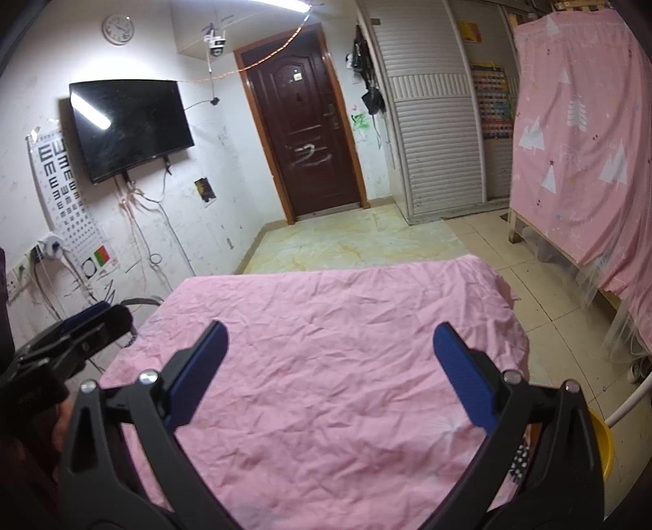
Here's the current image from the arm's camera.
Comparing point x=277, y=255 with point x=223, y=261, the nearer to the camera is point x=223, y=261.
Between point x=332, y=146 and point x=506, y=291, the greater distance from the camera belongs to point x=332, y=146.
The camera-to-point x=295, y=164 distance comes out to 2.45 m.
